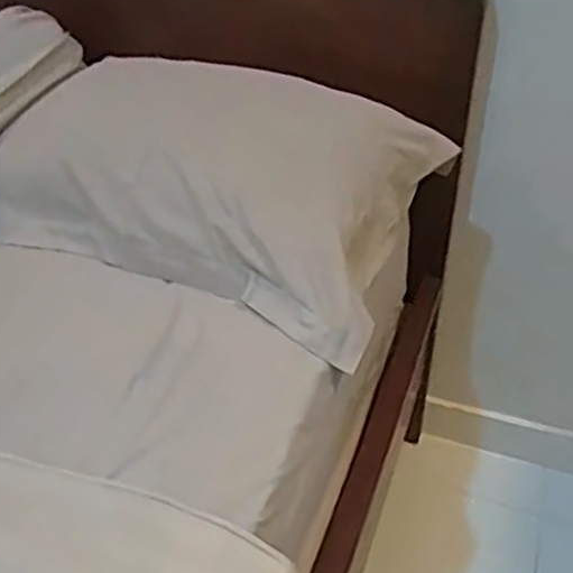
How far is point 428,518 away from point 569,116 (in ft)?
2.65

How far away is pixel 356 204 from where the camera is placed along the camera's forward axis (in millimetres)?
1003

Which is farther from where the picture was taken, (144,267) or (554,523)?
(554,523)

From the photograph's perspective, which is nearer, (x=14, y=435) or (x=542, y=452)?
(x=14, y=435)

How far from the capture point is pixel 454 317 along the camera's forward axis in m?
1.55

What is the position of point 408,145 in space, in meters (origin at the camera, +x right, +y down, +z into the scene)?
(0.179, -0.208, 1.138)

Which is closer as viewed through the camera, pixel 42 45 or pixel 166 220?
pixel 166 220

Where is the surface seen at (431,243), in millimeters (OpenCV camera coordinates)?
(258, -76, 1391)

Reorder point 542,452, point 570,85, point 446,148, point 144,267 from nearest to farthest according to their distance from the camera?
point 144,267, point 446,148, point 570,85, point 542,452

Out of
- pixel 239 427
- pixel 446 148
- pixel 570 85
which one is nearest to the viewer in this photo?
pixel 239 427

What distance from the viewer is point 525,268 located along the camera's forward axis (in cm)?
151.4

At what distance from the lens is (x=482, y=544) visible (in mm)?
1518

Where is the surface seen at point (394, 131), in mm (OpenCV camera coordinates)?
(153, -220, 1100)

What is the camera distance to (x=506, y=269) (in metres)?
1.51

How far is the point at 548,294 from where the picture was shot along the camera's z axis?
1535 mm

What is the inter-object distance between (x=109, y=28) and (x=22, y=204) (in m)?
0.51

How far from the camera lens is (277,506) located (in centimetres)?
77.0

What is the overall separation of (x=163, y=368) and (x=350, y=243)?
0.29m

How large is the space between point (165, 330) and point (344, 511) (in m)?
0.35

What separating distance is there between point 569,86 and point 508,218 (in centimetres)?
25.7

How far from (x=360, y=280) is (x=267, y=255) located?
0.14 m

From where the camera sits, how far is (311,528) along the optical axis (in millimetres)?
992

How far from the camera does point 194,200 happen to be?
40.26 inches
